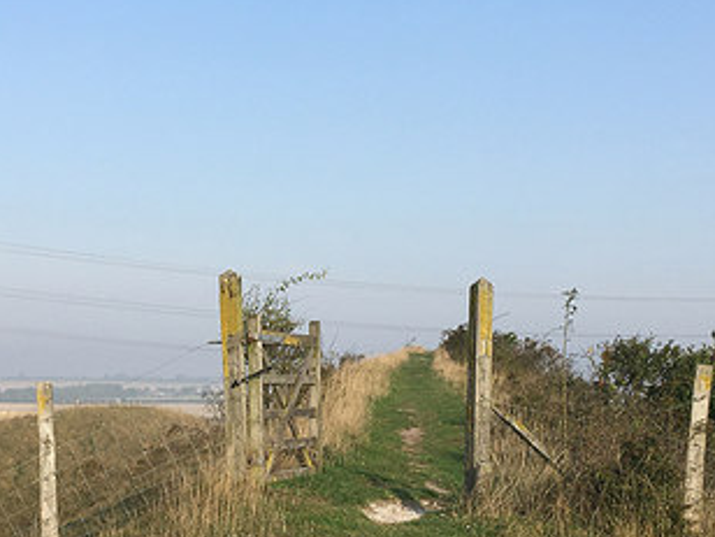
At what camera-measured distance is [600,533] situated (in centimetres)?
1094

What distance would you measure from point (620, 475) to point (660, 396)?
7.71 metres

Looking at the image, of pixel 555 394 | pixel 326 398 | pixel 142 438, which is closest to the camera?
pixel 555 394

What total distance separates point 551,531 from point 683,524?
4.86 ft

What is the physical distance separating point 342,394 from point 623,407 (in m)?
10.4

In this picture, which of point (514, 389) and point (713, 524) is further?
point (514, 389)

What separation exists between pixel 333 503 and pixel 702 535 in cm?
448

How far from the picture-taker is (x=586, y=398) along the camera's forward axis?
554 inches

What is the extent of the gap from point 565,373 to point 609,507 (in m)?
2.82

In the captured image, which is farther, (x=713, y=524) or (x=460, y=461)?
(x=460, y=461)

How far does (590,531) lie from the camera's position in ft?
35.8

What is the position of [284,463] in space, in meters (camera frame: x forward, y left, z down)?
(13.92, 1.13, 3.01)

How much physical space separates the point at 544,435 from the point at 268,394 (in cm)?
403

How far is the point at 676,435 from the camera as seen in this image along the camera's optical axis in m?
11.4

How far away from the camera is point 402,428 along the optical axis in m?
22.3

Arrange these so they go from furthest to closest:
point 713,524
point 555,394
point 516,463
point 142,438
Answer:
point 142,438 → point 555,394 → point 516,463 → point 713,524

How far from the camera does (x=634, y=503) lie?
10.9 m

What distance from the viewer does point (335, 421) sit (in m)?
18.4

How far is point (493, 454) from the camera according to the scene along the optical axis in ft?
43.1

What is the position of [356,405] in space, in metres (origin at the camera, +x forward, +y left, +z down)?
(21.83, 0.04, 3.29)

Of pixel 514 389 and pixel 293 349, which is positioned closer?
pixel 293 349

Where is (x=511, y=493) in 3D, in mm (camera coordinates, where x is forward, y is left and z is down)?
(12216, -2021, 2993)

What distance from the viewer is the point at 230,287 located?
12814 millimetres
